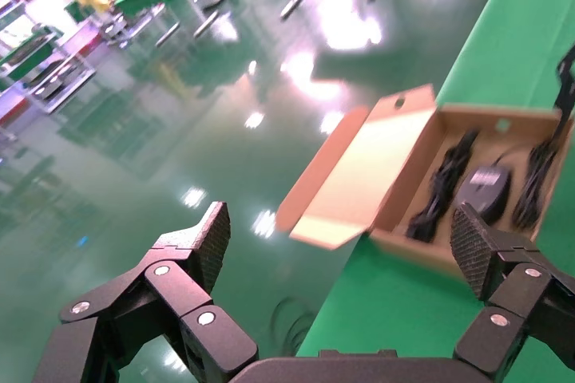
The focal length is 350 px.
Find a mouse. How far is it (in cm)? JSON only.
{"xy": [484, 187], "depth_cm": 44.9}
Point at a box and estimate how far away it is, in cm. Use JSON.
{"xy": [359, 191], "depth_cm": 55.2}
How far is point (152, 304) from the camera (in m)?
0.101
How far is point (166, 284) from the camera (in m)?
0.100
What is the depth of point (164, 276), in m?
0.104
